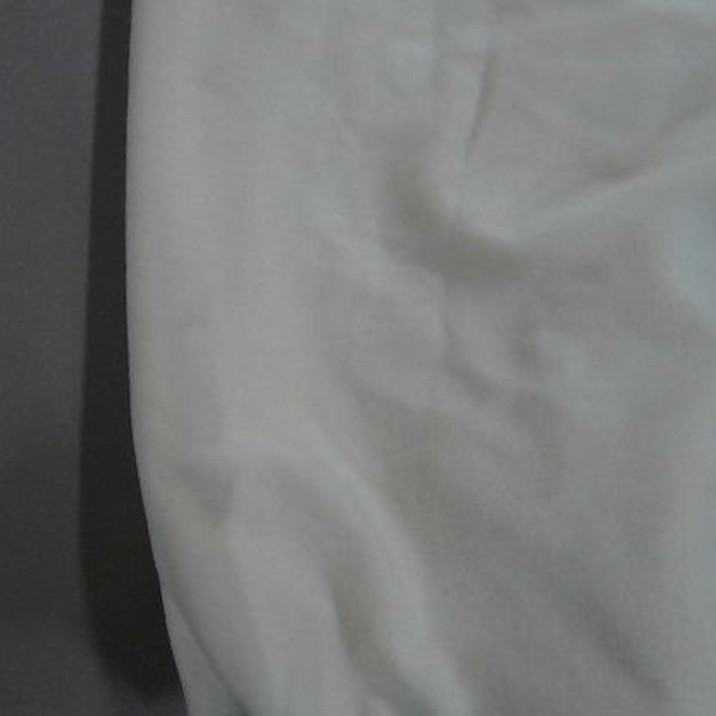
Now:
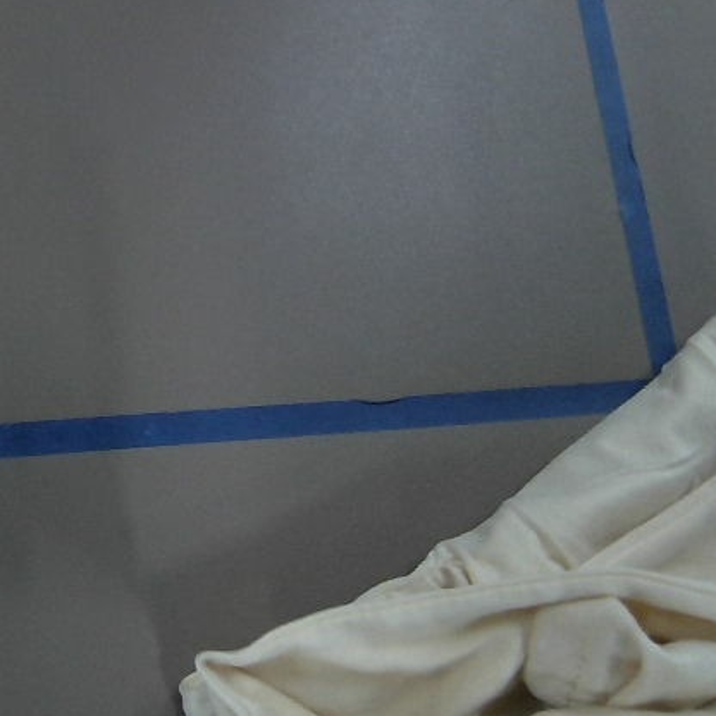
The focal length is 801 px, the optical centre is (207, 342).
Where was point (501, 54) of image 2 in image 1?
out of view
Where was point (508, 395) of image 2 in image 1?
out of view
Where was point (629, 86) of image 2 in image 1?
out of view
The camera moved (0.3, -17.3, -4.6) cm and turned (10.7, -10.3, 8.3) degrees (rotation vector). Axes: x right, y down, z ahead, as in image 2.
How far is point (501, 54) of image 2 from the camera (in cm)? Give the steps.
In image 1: out of view, so can't triangulate
Depth ≈ 27.3 cm
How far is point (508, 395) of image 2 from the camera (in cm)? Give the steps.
In image 1: out of view, so can't triangulate
Depth ≈ 25.1 cm
